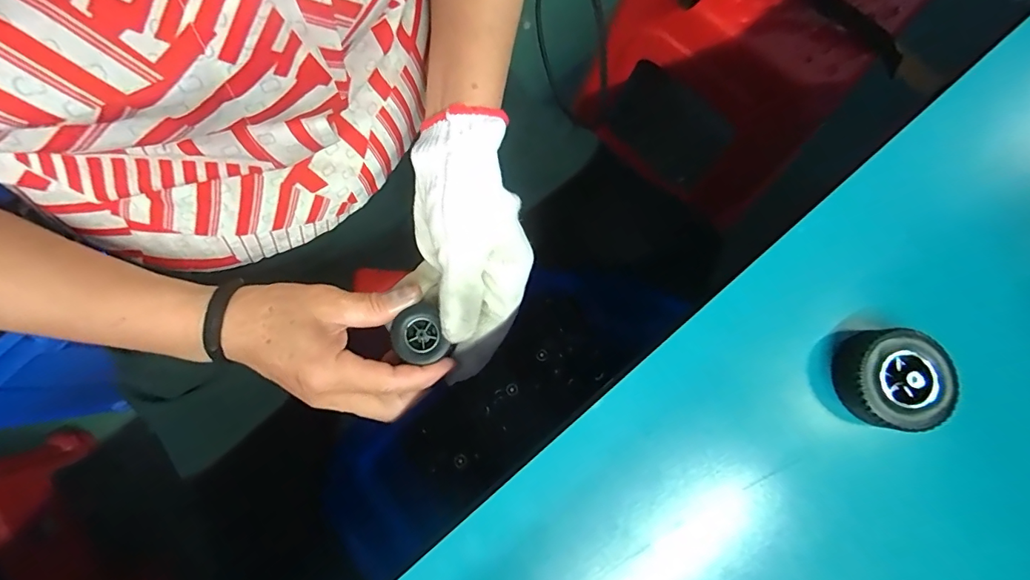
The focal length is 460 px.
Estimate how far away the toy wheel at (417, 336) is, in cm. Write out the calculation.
Edges: (407, 307), (430, 364)
Actual size ≈ 3.7 cm
Size in pixels = sqrt((430 - 407)^2 + (364 - 307)^2) = 61 px
Distance from the camera = focal length * actual size / size in pixels = 460 * 3.7 / 61 = 27.9 cm
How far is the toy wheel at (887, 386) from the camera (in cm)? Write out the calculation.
Edges: (831, 379), (958, 379)
Actual size ≈ 5.0 cm
Size in pixels = 958 - 831 = 127 px
Distance from the camera = focal length * actual size / size in pixels = 460 * 5.0 / 127 = 18.1 cm
